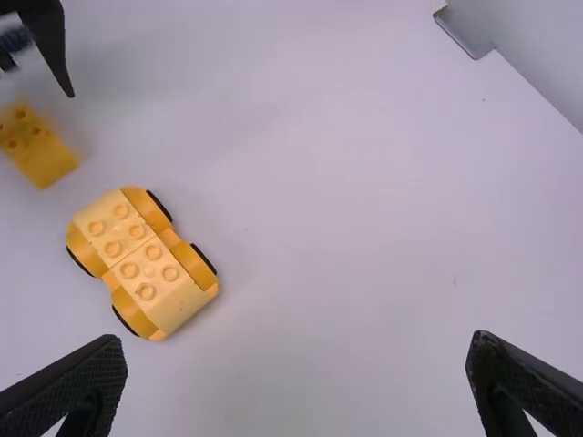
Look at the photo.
Operator: So, the black wheel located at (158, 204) or the yellow-orange block located at (31, 145), which would you say is closer to the gripper's fingertips?
Robot: The black wheel.
Operator: From the viewpoint of the camera, is the yellow-orange block located at (31, 145) to the right or left of the car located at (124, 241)?
Robot: Left.
Operator: In the camera image, is the car up or down from the yellow-orange block located at (31, 145)?
Robot: Down.
